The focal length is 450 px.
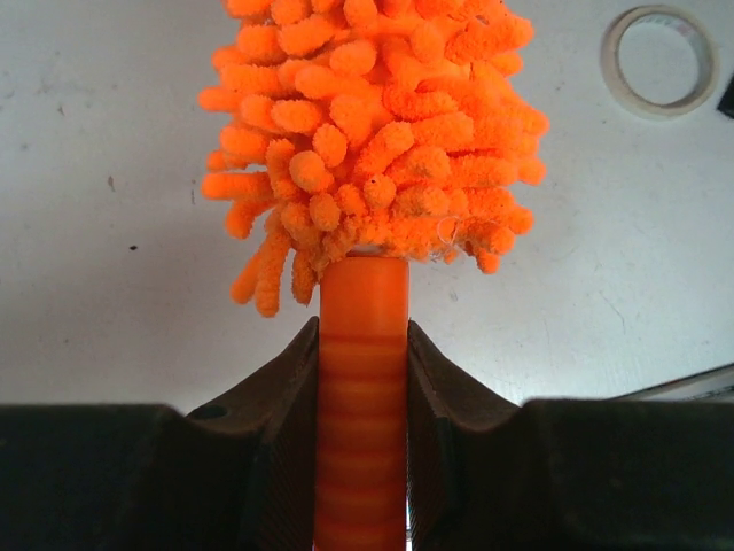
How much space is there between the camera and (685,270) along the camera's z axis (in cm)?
34.7

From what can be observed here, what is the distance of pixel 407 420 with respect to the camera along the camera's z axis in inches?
4.51

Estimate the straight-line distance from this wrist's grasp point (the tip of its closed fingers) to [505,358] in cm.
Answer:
20.9

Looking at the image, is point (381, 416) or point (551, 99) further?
point (551, 99)

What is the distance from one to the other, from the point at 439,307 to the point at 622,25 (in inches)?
10.70

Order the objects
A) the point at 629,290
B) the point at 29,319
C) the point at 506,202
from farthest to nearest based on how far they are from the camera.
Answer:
1. the point at 629,290
2. the point at 29,319
3. the point at 506,202

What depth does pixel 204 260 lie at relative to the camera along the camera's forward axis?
12.30 inches

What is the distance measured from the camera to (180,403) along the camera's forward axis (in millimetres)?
303

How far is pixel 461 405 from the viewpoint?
0.258 ft

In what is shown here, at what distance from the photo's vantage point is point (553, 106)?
0.348 metres

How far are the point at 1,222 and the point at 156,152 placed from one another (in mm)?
112

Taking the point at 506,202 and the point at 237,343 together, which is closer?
the point at 506,202

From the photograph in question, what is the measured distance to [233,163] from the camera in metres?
0.118

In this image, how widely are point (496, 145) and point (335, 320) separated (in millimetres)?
59

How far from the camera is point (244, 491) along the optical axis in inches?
2.25

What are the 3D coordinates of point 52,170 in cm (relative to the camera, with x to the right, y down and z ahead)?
(-21.8, -7.2, 30.8)

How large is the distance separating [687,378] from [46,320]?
1.540 feet

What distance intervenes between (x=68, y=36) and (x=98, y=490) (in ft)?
1.286

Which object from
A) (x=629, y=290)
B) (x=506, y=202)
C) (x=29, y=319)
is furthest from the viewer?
(x=629, y=290)

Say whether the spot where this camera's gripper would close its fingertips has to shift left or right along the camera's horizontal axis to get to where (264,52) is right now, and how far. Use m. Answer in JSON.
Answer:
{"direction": "left", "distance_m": 0.024}

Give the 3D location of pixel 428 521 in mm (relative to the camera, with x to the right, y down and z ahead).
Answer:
(11, 45, 81)

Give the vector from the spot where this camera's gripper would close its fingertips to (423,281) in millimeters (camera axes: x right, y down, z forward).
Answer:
(42, -13, 177)

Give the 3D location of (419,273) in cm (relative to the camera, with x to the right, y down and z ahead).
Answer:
(3.7, -0.1, 32.6)

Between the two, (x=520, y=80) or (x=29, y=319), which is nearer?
(x=29, y=319)

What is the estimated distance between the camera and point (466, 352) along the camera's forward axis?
1.065 feet

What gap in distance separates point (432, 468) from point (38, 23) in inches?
15.81

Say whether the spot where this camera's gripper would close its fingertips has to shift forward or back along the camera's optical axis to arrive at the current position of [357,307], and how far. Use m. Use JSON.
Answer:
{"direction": "back", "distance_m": 0.033}
